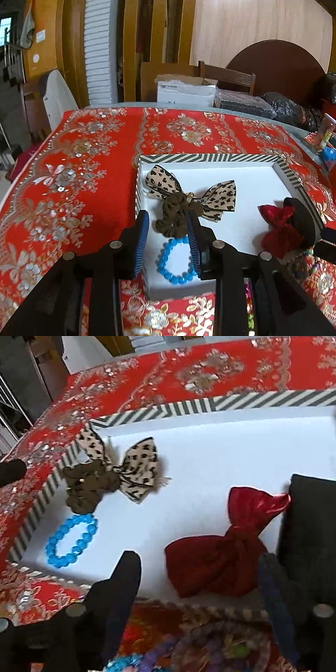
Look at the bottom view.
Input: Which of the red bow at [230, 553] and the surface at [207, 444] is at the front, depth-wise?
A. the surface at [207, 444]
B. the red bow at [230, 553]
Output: B
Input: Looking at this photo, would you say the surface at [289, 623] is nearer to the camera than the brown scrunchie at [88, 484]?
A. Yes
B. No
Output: A
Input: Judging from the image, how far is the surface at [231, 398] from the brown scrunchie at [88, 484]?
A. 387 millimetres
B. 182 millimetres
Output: B
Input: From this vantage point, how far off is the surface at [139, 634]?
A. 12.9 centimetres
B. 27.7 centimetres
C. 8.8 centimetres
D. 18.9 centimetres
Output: D
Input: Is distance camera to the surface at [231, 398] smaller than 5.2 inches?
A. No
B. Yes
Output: A
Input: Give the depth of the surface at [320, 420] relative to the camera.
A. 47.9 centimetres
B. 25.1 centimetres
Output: B
